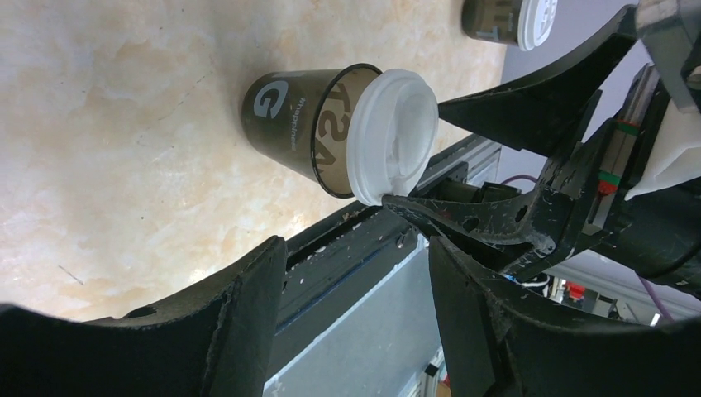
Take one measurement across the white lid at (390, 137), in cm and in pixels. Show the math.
Real span ≈ 8.5 cm
Endpoints: (372, 204), (408, 71)
Span in the image = sqrt((408 - 372)^2 + (204 - 71)^2) = 138 px
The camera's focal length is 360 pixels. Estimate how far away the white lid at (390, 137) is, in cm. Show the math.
Depth = focal length * real span / span in the image = 360 * 8.5 / 138 = 22.2 cm
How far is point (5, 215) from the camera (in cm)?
17.9
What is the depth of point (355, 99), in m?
0.264
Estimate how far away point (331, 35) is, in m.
0.319
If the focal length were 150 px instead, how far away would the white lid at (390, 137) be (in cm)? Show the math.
Depth = focal length * real span / span in the image = 150 * 8.5 / 138 = 9.2 cm
